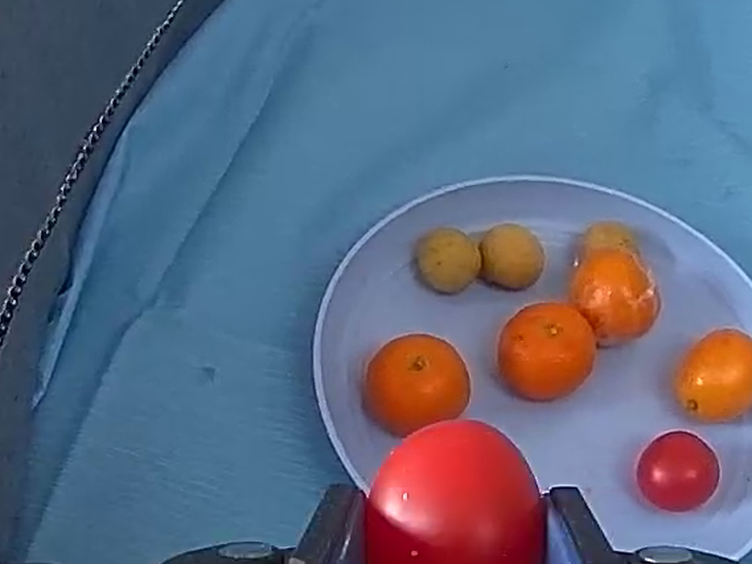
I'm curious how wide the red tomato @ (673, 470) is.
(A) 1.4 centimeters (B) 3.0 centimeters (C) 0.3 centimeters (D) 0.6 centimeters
(B)
